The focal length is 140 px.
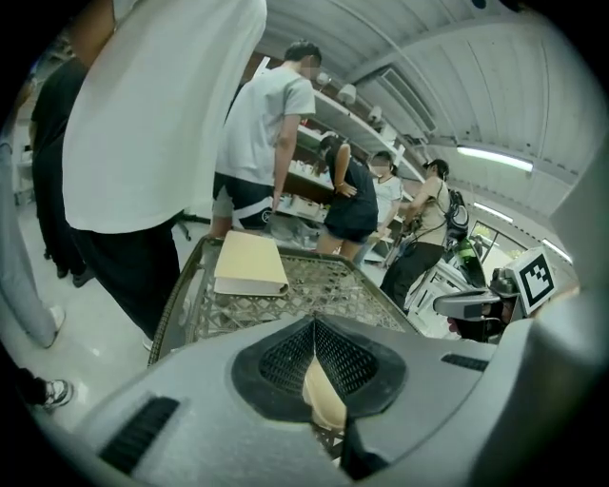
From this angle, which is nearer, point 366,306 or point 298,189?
point 366,306

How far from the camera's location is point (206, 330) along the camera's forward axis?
20.1cm

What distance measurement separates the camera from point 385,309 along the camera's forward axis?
0.434m

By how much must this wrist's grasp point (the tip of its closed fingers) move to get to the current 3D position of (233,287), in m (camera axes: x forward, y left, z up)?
(0.165, 0.160, -0.039)

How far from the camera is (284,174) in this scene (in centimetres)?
62.6

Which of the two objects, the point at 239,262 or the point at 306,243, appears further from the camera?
the point at 306,243

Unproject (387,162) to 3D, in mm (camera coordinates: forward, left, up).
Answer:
(1146, -773, 779)

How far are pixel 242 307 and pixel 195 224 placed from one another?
1.969 metres

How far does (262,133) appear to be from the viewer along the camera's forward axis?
48.8 centimetres

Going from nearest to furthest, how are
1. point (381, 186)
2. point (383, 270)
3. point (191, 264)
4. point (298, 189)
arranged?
point (191, 264) < point (381, 186) < point (298, 189) < point (383, 270)

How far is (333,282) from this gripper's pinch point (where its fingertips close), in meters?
0.390

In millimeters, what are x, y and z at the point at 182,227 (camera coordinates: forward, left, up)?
(1335, 1417, 185)

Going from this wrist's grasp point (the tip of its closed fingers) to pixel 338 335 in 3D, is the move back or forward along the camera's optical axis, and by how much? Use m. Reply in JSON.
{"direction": "back", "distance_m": 0.033}

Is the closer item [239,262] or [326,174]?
[239,262]

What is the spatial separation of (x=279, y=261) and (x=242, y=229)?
0.377 m

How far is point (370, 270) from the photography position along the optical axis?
2196 mm

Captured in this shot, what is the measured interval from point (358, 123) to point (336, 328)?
1892 millimetres

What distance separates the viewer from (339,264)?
61.2 cm

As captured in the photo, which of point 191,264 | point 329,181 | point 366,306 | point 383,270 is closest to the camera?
point 191,264

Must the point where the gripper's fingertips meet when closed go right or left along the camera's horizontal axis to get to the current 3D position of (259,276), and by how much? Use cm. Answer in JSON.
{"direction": "left", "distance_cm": 11.1}

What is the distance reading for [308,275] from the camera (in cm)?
46.5

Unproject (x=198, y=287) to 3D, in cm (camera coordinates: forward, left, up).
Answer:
(26.7, 23.9, -9.7)

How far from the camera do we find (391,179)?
1187 mm

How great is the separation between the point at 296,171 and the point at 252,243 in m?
1.178

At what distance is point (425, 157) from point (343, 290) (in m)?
3.237

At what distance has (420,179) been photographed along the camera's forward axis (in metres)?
1.896

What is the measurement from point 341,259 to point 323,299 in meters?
0.309
